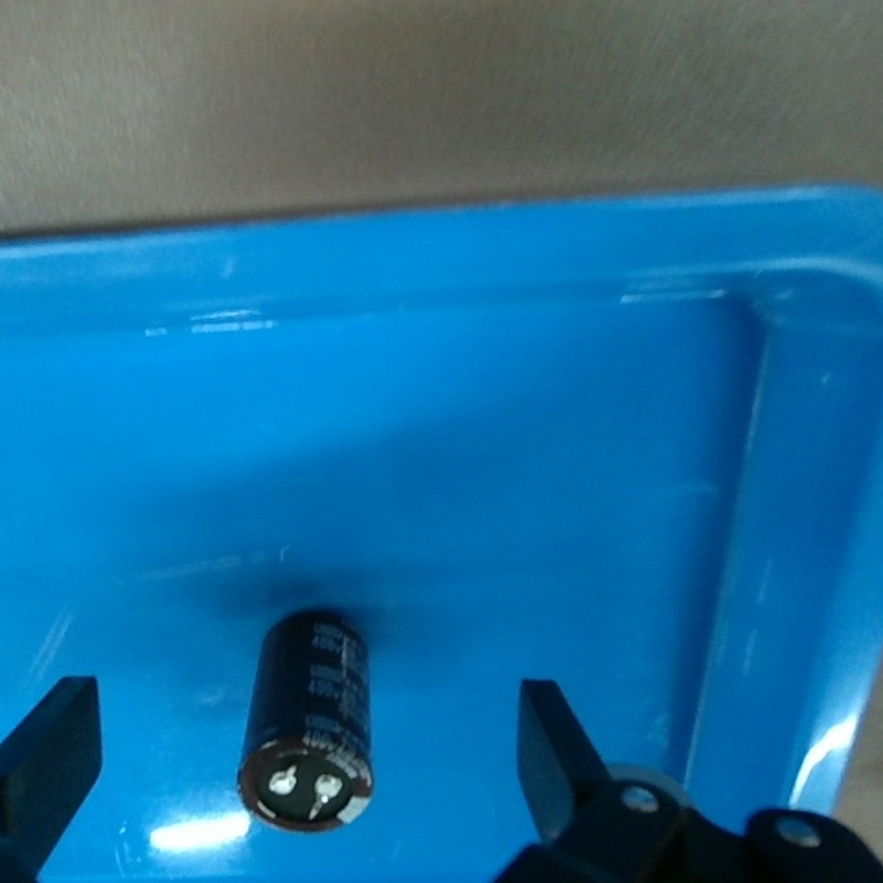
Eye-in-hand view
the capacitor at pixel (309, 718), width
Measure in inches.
About 1.1 in

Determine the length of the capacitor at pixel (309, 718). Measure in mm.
About 52 mm

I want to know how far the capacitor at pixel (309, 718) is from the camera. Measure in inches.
About 6.0 in

